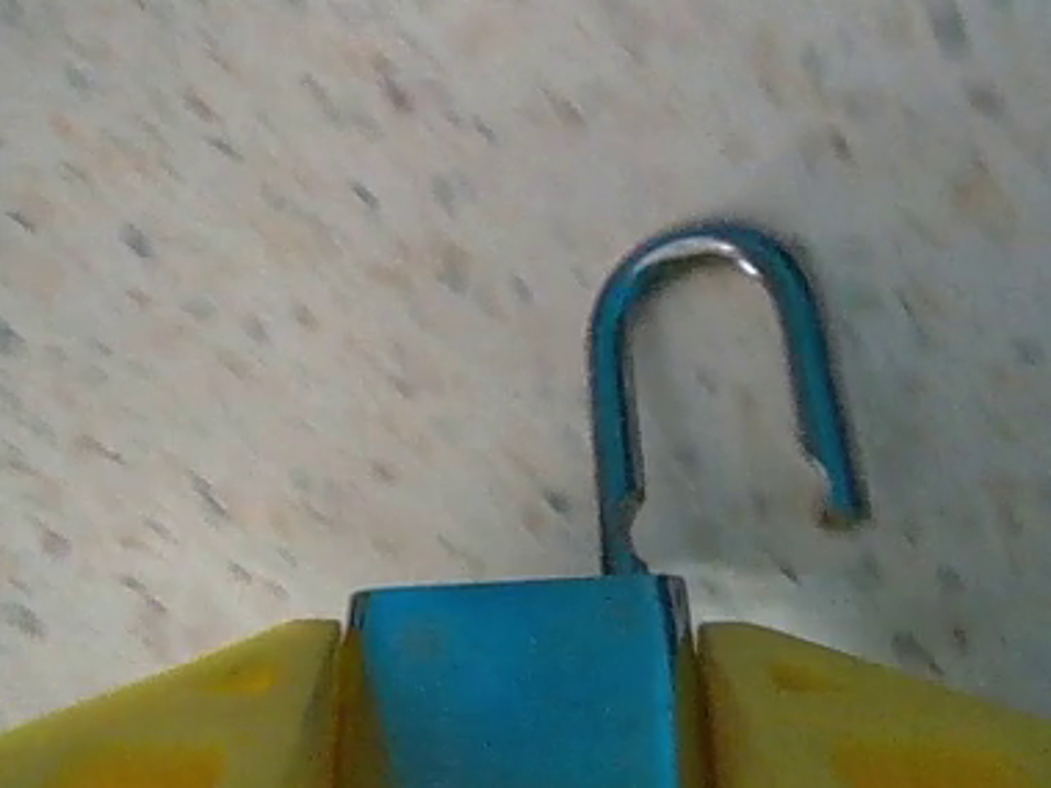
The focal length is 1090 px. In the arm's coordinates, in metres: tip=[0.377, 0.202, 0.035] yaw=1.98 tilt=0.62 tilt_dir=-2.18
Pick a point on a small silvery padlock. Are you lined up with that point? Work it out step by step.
Small silvery padlock: pixel (518, 764)
Where the gripper would land, going straight down: (523, 678)
Gap right in the picture: about 0.004 m
Gap up in the picture: about -0.002 m
Picture right, in the arm's axes = (cos(yaw), sin(yaw)) = (cos(1.98), sin(1.98)) = (-0.398, 0.917)
Picture up, in the arm's axes = (-sin(yaw), cos(yaw)) = (-0.917, -0.398)
Move = gap right * picture right + gap up * picture up = 0.004 * (-0.398, 0.917) + (-0.002) * (-0.917, -0.398) = (0.000, 0.004) m
Target = tip + move = (0.377, 0.202) + (0.000, 0.004) = (0.377, 0.206) m
Length of the move = sqrt(0.000^2 + 0.004^2) = 0.004 m
Lined up (within 0.02 m)? 0.004 < 0.02, so yes
